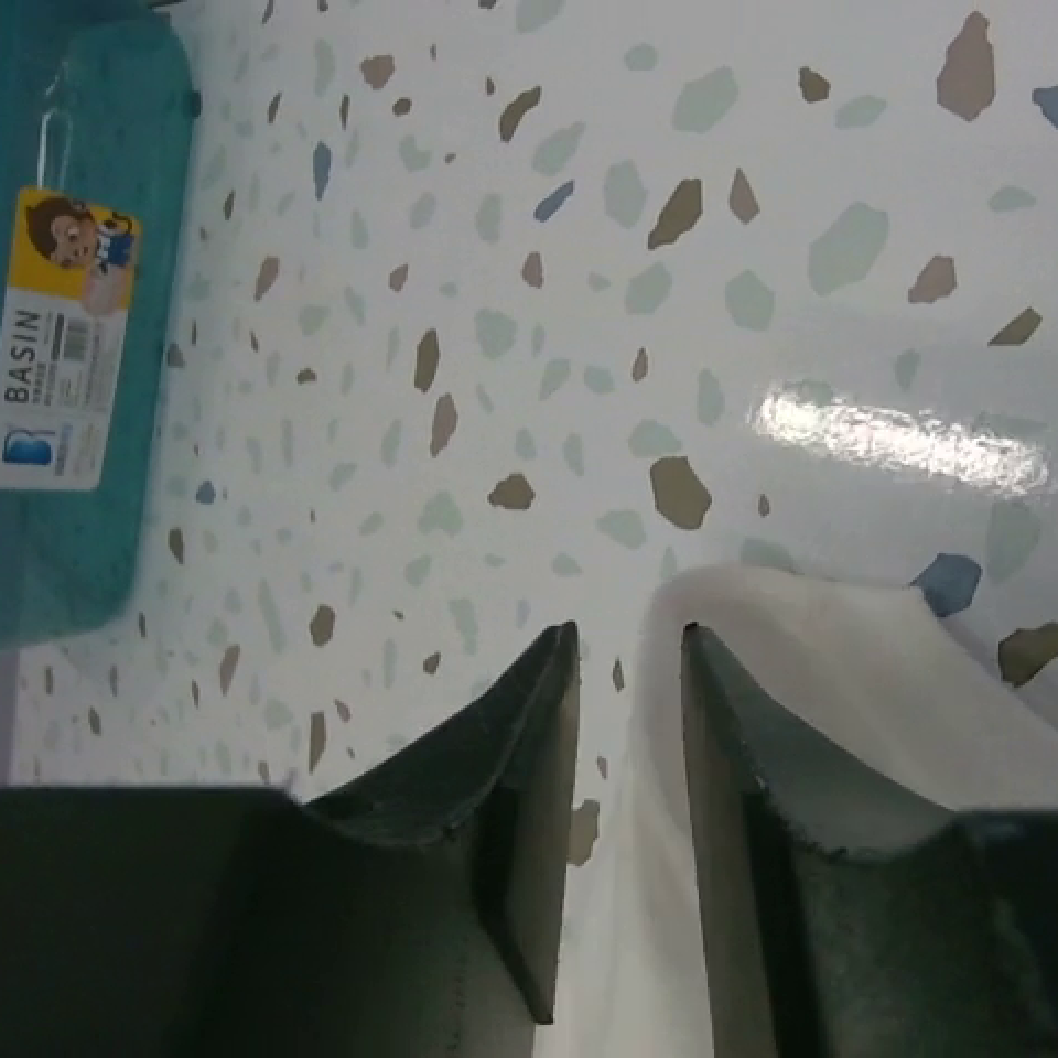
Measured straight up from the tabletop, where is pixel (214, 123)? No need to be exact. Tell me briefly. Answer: Its height is 0 centimetres.
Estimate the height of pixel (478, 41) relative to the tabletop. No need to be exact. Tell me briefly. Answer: Its height is 0 centimetres.
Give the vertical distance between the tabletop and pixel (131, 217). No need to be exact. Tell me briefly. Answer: Its height is 3 centimetres.
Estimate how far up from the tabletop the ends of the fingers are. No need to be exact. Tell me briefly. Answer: I'd estimate 6 centimetres.
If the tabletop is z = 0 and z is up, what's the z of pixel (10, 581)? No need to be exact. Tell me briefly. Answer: It's 6 centimetres up.
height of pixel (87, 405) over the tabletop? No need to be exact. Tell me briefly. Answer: It's 4 centimetres up.
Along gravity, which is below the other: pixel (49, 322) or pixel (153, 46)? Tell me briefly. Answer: Pixel (153, 46) is lower.
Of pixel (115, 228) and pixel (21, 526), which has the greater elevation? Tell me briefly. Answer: It's pixel (21, 526).
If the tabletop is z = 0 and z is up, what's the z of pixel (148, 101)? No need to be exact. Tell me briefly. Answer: It's 2 centimetres up.
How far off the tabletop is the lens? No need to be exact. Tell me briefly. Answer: The camera is at 18 centimetres.
